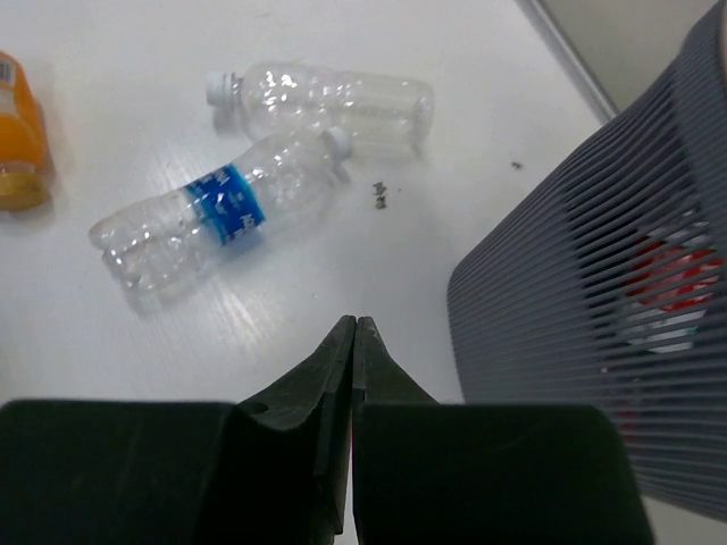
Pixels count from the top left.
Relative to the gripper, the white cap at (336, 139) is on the left.
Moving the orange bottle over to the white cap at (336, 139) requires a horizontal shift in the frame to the right.
